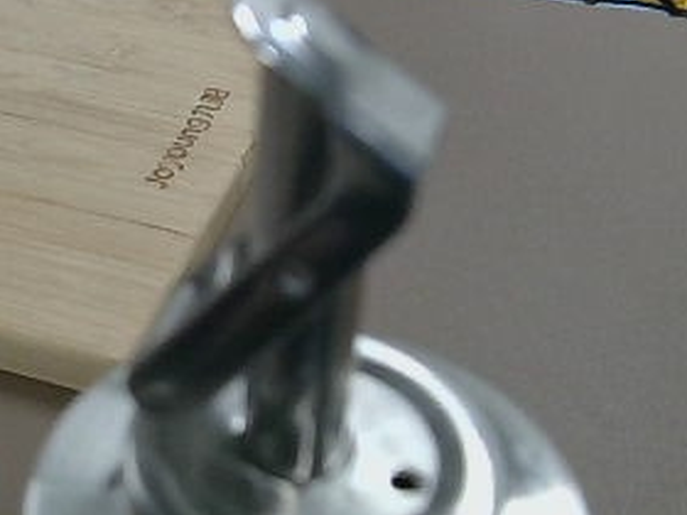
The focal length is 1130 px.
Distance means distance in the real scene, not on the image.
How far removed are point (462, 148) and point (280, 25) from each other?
37.8 cm

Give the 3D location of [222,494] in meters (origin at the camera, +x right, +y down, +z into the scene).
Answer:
(-0.010, 0.020, 0.094)

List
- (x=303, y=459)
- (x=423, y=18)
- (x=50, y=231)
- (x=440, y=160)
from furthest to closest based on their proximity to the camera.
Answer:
(x=423, y=18), (x=440, y=160), (x=50, y=231), (x=303, y=459)

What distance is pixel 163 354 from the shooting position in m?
0.092

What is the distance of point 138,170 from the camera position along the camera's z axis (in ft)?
1.297

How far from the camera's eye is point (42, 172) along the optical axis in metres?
0.389

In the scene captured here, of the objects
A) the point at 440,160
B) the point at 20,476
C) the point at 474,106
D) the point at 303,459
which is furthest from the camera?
the point at 474,106

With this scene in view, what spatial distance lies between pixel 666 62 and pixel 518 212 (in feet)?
0.468

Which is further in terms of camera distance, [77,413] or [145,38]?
[145,38]

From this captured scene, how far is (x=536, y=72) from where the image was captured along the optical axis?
0.506m

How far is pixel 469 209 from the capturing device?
0.424 meters

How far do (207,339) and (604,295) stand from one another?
1.049 ft

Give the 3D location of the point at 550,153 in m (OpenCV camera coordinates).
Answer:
(0.080, -0.041, 0.459)

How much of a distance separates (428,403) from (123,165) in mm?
307

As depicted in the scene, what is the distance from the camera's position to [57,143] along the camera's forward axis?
15.87 inches

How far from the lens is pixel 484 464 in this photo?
101mm

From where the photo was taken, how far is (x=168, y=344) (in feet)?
0.301

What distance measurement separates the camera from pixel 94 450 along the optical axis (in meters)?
0.105

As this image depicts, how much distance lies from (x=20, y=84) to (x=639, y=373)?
249 mm

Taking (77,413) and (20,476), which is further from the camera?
(20,476)

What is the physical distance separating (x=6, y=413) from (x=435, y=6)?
0.312m

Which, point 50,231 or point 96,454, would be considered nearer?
point 96,454

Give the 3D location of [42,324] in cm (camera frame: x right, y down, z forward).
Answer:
(-8.9, 2.0, 33.0)
